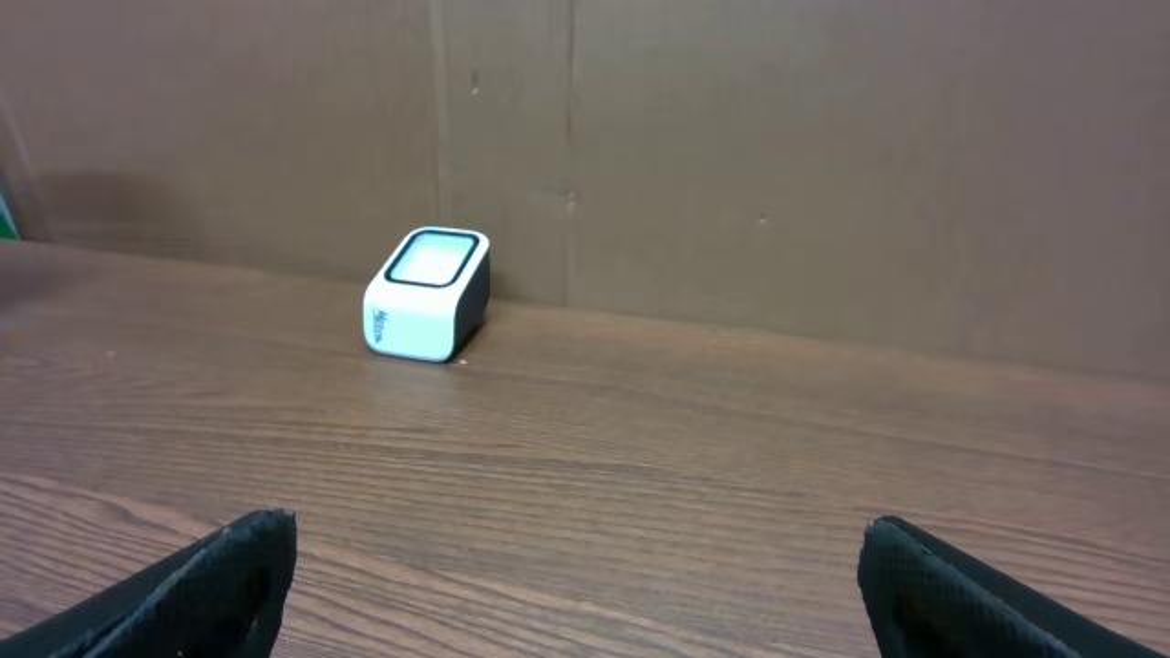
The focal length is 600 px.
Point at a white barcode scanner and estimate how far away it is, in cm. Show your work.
Pixel: (428, 291)
Edges: (366, 294), (489, 294)
Size in pixels = 489 - 366 = 123 px
Physical size ≈ 11.4 cm
Distance from the camera = focal length * physical size / size in pixels = 600 * 11.4 / 123 = 55.6 cm
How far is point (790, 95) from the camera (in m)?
0.52
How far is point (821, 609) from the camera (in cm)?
30.6
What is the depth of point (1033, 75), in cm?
47.3
